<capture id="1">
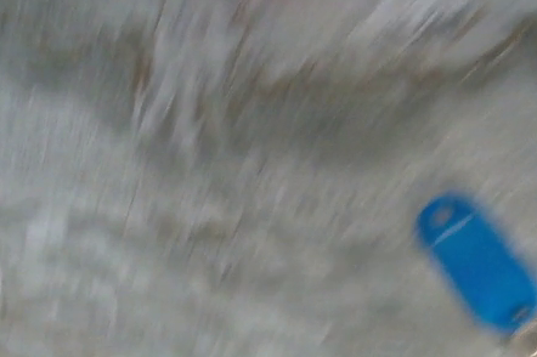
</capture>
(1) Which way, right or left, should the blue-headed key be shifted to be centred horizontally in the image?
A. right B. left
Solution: B
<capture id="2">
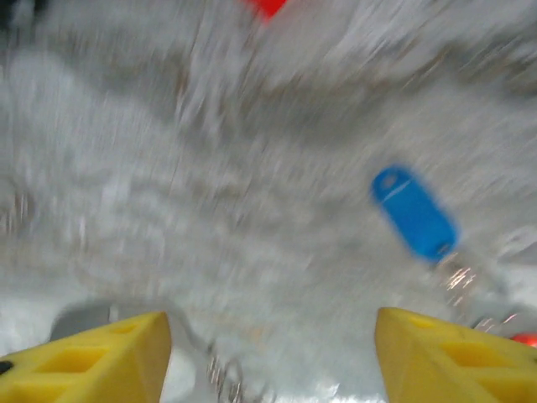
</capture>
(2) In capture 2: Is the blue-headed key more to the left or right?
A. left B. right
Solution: B
